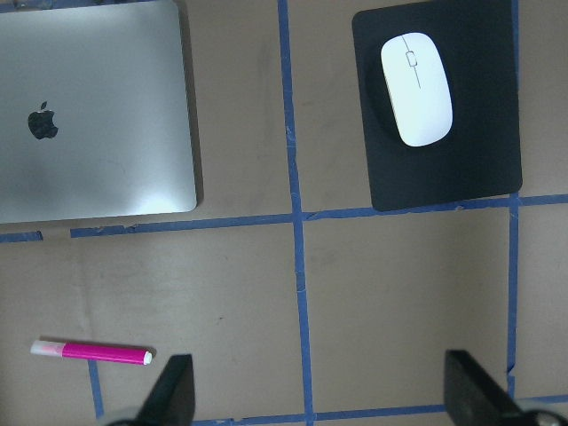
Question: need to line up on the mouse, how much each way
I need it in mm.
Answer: right 116, up 158

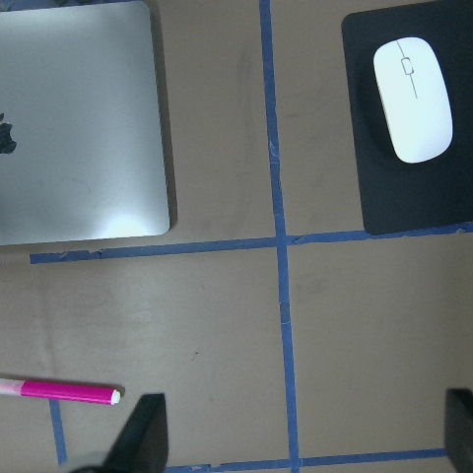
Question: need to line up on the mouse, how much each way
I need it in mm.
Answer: right 117, up 157

